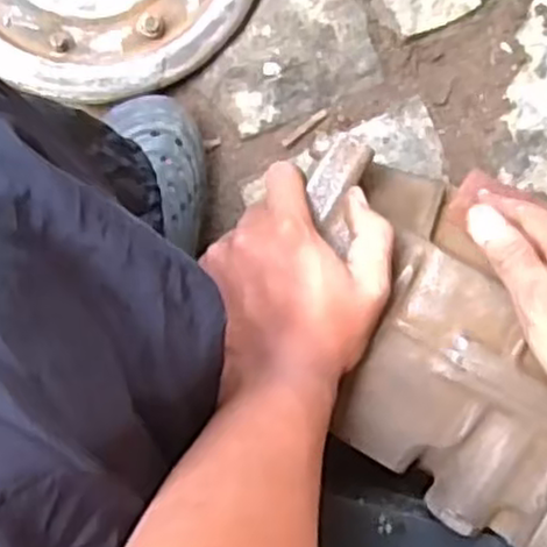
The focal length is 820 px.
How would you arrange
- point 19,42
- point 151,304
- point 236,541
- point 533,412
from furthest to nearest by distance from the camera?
point 19,42 > point 533,412 > point 151,304 > point 236,541

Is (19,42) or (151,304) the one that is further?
(19,42)

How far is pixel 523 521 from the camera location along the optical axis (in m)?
0.485

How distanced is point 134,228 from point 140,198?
0.753 ft

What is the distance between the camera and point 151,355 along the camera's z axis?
1.104ft

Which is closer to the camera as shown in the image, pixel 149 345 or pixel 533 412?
pixel 149 345

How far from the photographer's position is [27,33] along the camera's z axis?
66.6 cm

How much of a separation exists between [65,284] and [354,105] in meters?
0.485

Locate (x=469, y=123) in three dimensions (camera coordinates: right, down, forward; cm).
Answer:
(17.3, -13.3, 73.3)

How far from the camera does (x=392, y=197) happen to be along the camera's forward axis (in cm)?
50.4

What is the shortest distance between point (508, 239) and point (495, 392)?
9.1 centimetres

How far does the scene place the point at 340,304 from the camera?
1.435 feet

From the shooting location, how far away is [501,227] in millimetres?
436

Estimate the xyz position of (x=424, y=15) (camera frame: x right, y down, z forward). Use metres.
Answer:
(0.131, -0.226, 0.714)

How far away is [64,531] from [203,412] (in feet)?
0.394

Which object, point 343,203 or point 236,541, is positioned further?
point 343,203

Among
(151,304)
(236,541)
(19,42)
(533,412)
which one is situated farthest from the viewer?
(19,42)

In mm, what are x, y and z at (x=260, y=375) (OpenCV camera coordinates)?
(-7, 52, 427)

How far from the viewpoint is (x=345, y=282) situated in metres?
0.440

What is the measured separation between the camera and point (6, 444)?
0.255 meters

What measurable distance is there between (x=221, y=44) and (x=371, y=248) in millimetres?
316

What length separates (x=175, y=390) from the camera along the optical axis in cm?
35.8

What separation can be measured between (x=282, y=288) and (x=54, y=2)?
1.240 feet
